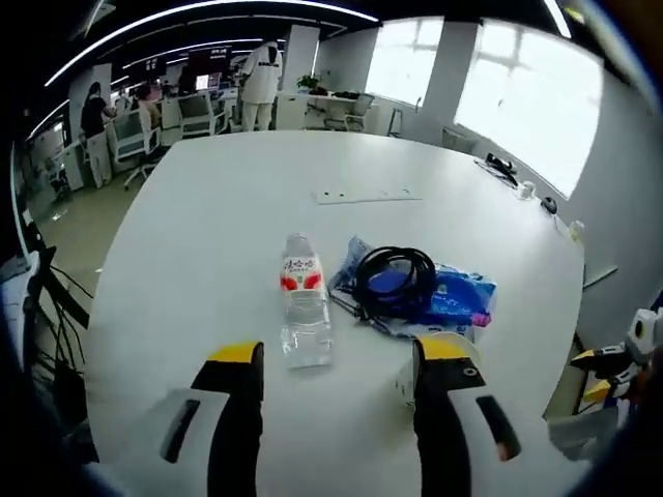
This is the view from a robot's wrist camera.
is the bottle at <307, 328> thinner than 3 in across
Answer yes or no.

Yes

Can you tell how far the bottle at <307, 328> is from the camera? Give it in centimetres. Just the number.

19.3

